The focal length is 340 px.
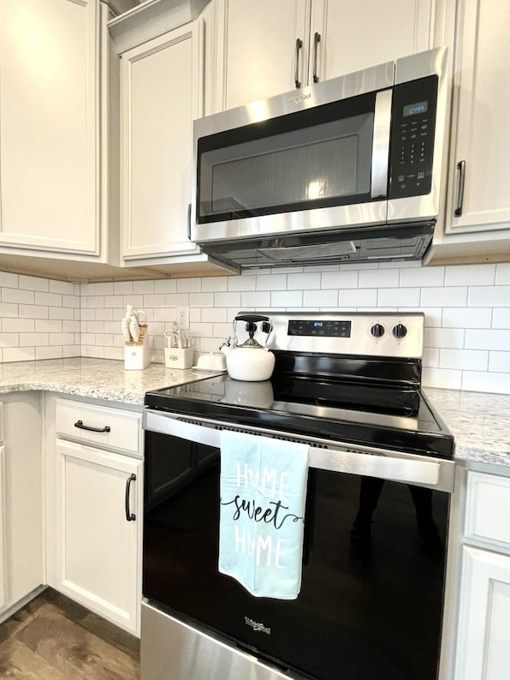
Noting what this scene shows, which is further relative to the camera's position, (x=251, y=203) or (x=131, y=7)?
(x=131, y=7)

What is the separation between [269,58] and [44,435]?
158cm

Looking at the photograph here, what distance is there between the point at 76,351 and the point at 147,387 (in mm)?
1161

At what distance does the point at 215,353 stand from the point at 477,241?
3.56ft

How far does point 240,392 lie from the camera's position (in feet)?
3.56

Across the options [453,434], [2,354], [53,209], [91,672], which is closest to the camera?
[453,434]

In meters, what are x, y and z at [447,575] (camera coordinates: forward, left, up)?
(0.73, -0.42, -0.51)

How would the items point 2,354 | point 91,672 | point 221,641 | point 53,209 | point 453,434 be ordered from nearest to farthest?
point 453,434 < point 221,641 < point 91,672 < point 53,209 < point 2,354

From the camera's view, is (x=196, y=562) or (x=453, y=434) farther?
(x=196, y=562)

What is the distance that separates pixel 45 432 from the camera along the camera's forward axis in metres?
1.31

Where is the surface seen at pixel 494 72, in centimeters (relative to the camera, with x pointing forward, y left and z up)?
(96, -66, 73)

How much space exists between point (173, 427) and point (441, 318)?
104 cm

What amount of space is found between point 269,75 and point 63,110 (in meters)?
0.89

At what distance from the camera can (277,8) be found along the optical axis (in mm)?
1163

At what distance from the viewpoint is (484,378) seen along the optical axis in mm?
1234

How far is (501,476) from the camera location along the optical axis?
68cm

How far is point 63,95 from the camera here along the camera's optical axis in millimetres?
1438

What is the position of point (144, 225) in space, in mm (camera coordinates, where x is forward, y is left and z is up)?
(1506, 485, 498)

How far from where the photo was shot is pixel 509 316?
1.20m

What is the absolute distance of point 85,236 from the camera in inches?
59.0

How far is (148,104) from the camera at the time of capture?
1.46m

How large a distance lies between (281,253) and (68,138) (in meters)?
1.04

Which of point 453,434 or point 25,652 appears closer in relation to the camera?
point 453,434
